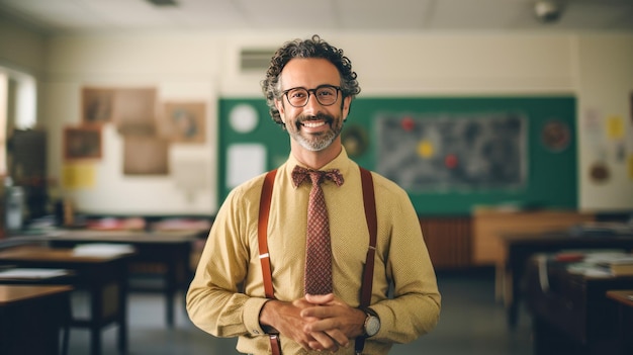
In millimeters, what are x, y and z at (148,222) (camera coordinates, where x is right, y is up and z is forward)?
(-2052, -542, 5949)

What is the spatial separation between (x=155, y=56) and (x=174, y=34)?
353 mm

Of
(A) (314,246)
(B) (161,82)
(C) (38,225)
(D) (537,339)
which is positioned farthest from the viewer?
(B) (161,82)

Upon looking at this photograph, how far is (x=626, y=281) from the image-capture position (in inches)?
94.6

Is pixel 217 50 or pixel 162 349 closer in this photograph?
pixel 162 349

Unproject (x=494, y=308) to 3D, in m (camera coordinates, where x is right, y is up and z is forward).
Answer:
(1.67, -1.23, 4.56)

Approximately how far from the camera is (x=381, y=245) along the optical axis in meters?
1.29

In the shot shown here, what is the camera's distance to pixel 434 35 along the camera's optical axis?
19.7 feet

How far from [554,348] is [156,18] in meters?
5.03

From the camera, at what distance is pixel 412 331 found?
1242mm

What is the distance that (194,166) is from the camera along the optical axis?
5961 millimetres

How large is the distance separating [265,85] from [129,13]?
4.67 m

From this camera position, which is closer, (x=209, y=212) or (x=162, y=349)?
(x=162, y=349)

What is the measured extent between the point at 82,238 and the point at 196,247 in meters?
1.24

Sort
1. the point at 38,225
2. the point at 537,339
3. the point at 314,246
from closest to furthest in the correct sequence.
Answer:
the point at 314,246 < the point at 537,339 < the point at 38,225

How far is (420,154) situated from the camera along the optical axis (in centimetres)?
605

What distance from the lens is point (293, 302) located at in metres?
1.18

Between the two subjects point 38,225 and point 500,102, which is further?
point 500,102

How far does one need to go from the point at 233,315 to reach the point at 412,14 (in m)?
4.81

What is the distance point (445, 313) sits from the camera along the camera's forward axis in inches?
173

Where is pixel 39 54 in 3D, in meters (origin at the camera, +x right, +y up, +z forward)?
(-3.36, 1.50, 5.92)

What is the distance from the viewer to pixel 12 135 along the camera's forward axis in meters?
4.08

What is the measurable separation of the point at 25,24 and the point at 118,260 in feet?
12.6
